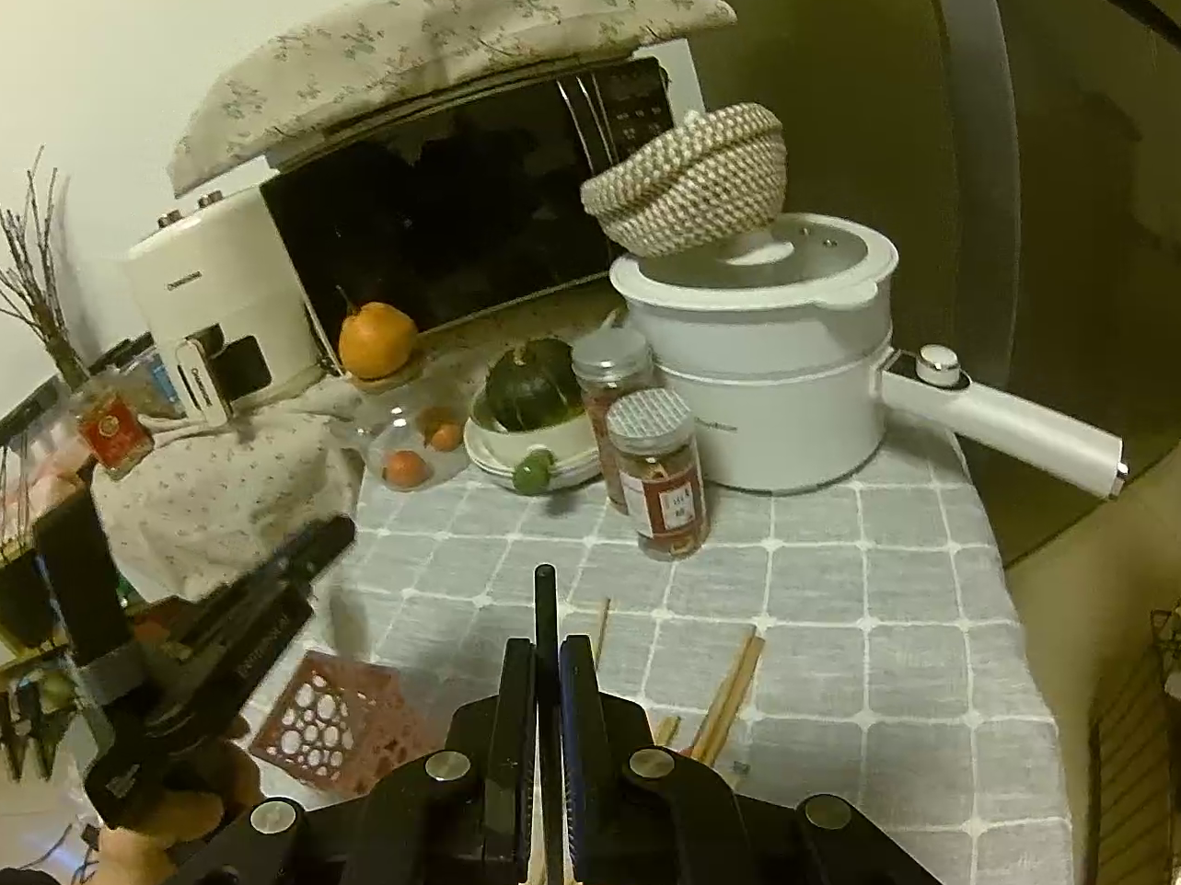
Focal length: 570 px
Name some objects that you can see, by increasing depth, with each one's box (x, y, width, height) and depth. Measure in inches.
1. woven basket: [581, 103, 205, 154]; 12.7 in
2. white electric pot: [610, 213, 515, 284]; 13.2 in
3. glass jar: [607, 388, 101, 171]; 13.9 in
4. glass jar: [572, 327, 82, 184]; 15.1 in
5. orange pumpkin: [338, 302, 79, 78]; 19.3 in
6. green pumpkin: [485, 338, 97, 93]; 19.4 in
7. black microwave oven: [261, 58, 412, 293]; 20.6 in
8. white air fryer: [127, 189, 196, 237]; 22.2 in
9. glass jar: [73, 373, 81, 107]; 25.3 in

